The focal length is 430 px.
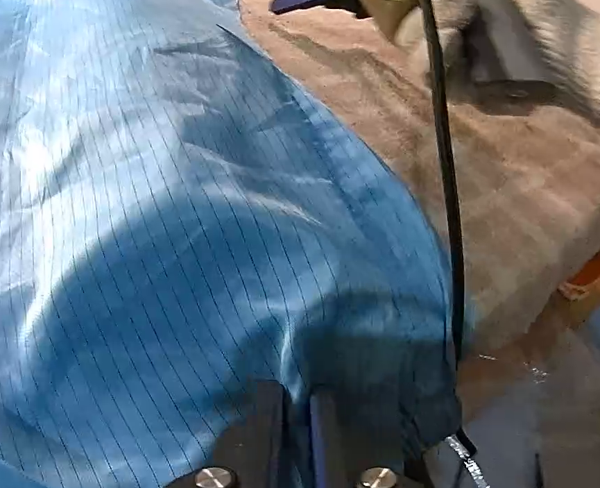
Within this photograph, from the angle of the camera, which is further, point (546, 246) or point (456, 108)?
point (456, 108)

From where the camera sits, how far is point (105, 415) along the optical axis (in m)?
0.108

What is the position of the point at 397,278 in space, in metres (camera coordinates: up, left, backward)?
(-0.012, -0.035, -0.152)

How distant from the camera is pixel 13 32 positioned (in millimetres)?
263

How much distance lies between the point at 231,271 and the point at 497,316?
4.96 inches

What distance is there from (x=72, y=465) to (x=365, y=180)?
0.152 m

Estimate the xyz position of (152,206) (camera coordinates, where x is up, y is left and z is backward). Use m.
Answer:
(0.012, 0.046, -0.130)

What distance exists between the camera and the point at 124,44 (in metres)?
0.211

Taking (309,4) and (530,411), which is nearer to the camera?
(309,4)

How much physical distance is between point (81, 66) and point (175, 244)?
15.3cm

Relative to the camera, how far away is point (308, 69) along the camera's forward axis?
0.269 m

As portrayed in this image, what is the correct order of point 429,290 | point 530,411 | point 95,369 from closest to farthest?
point 95,369 → point 429,290 → point 530,411

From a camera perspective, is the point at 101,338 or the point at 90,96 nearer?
the point at 101,338

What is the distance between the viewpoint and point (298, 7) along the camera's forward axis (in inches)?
11.29

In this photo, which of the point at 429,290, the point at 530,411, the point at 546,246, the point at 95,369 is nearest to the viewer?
the point at 95,369

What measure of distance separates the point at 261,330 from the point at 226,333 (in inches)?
0.40

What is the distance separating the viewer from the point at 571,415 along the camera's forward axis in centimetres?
53.2

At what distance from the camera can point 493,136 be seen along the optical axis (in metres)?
0.258

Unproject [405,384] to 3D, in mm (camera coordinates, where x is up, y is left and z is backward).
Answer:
(-46, -35, -133)

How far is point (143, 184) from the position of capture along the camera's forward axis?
13.7 centimetres

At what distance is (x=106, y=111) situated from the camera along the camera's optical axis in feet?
0.564

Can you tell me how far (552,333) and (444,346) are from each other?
62.2 centimetres

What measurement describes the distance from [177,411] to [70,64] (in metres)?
0.210
